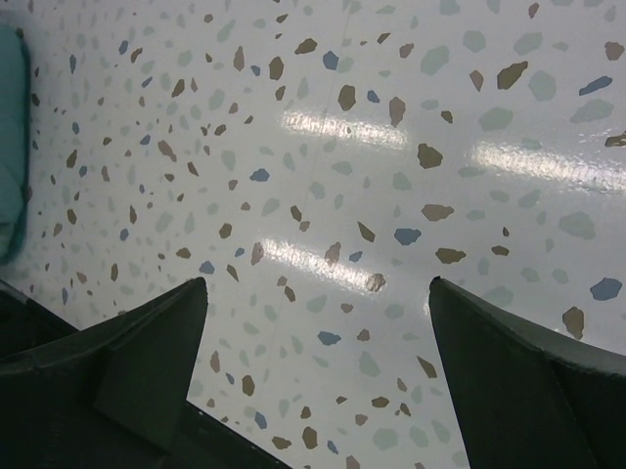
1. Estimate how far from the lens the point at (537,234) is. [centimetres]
It's about 23.5 cm away.
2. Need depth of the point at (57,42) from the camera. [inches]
It's about 17.6 in away.
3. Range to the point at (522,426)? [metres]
0.081 m or so.
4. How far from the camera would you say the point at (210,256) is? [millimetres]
Depth: 355 mm.
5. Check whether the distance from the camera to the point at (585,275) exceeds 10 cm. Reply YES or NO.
YES
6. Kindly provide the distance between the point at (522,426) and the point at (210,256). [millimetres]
It comes to 311 mm.
